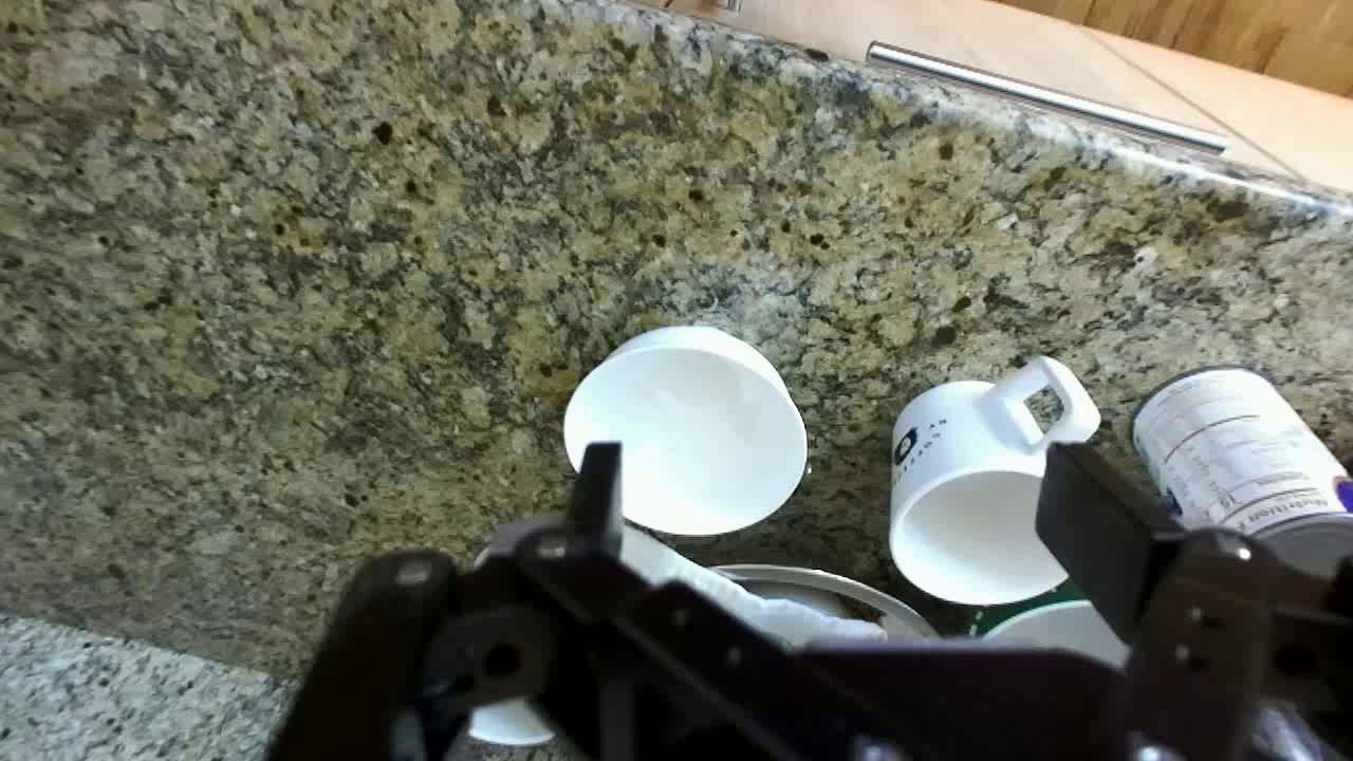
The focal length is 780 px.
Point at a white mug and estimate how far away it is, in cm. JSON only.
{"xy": [969, 440], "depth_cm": 37.8}
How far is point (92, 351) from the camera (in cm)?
49.9
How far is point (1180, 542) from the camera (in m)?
0.119
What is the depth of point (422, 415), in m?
0.497
